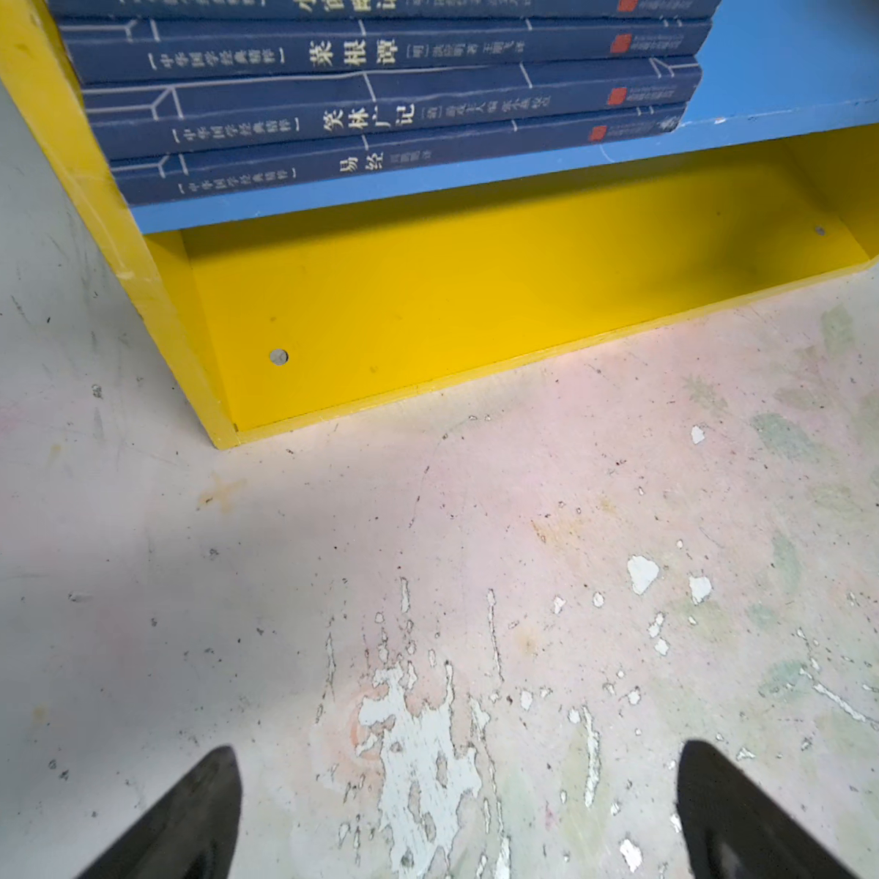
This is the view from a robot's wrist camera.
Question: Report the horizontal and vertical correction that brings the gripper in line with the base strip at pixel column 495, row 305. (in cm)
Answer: right: 2.8 centimetres, up: 4.0 centimetres

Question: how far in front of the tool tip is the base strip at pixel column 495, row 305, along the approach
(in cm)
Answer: approximately 26.3 centimetres

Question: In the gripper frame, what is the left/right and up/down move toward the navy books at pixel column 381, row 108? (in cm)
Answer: left: 1.9 centimetres, up: 11.2 centimetres

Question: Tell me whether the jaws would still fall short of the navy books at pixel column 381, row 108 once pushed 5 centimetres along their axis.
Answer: yes

